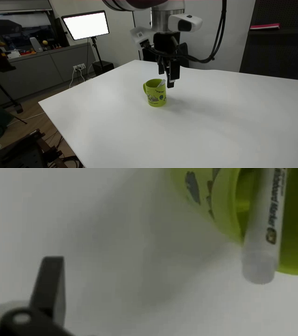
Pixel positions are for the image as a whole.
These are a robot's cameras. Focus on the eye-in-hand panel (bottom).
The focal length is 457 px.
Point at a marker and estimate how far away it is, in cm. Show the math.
Position in the image: (269, 201)
Opposite edges: (253, 195), (284, 199)
Size in the image = √((284 - 253)² + (199 - 195)²) = 31 px
True size ≈ 1.4 cm
Distance from the camera = focal length × true size / size in the image = 457 × 1.4 / 31 = 20.6 cm
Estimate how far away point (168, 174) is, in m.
0.300
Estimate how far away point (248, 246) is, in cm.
19.8
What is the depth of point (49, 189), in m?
0.291
